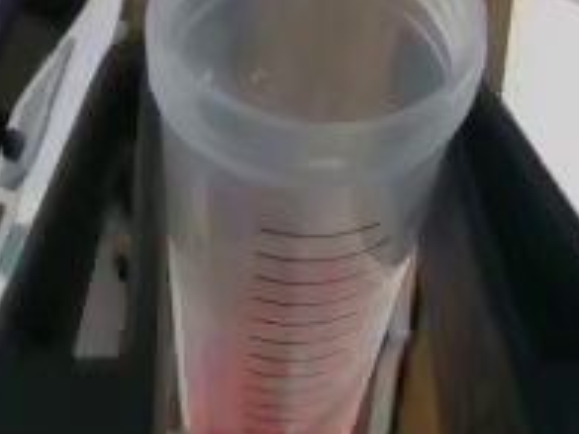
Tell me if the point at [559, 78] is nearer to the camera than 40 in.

yep

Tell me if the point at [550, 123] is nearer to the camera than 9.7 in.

nope

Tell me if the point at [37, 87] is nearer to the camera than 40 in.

nope

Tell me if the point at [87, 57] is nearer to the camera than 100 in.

yep

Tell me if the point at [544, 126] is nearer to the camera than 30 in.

yep

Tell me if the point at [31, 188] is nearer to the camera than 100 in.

yep

